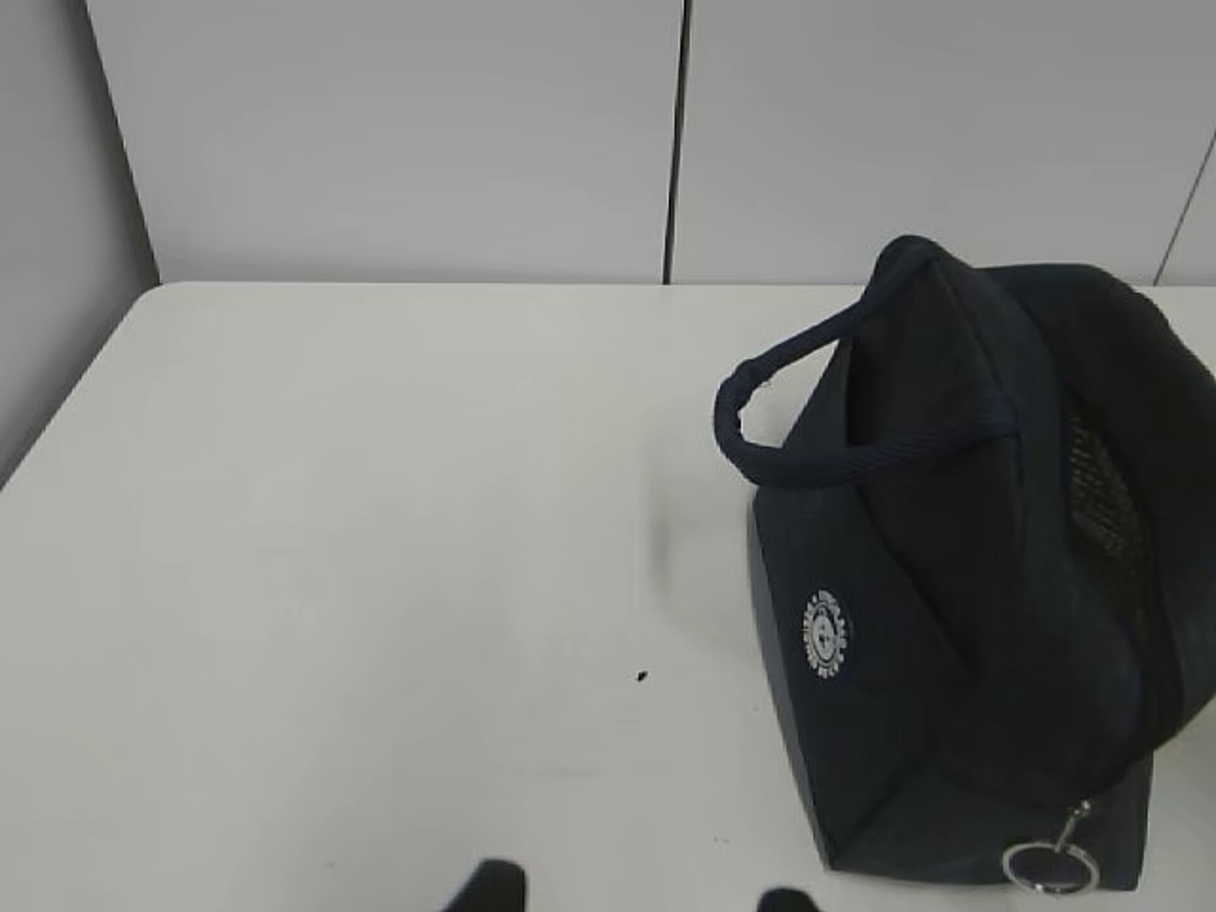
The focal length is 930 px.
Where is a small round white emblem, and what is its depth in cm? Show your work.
Position in the image: (821, 633)
Edge pixels: (825, 591), (825, 679)
Span in pixels = 679 - 591 = 88 px
Physical span ≈ 3.5 cm
Distance from the camera = focal length · physical span / span in pixels = 930 · 3.5 / 88 = 37.0 cm
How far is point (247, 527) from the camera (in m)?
0.475
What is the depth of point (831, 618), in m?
0.382
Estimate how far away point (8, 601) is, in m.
0.441
